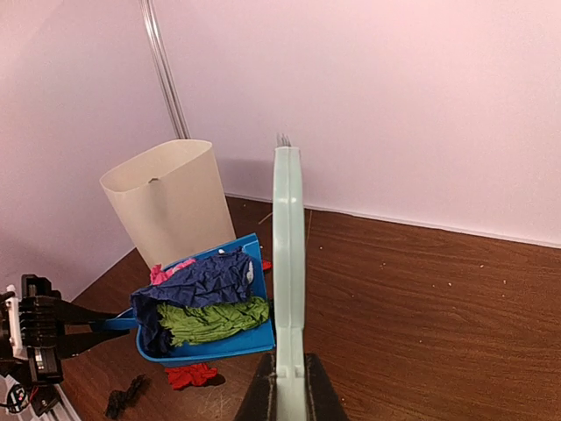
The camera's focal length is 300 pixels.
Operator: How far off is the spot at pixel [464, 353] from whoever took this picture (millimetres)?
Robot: around 354 millimetres
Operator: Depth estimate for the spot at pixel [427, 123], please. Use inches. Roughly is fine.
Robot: around 21 inches
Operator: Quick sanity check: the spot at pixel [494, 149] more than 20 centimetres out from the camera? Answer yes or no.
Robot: yes
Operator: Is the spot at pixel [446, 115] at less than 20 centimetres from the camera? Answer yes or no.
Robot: no
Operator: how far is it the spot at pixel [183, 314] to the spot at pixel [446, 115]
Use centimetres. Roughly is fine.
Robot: around 56 centimetres
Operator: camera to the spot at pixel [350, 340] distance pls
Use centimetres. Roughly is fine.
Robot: around 43 centimetres
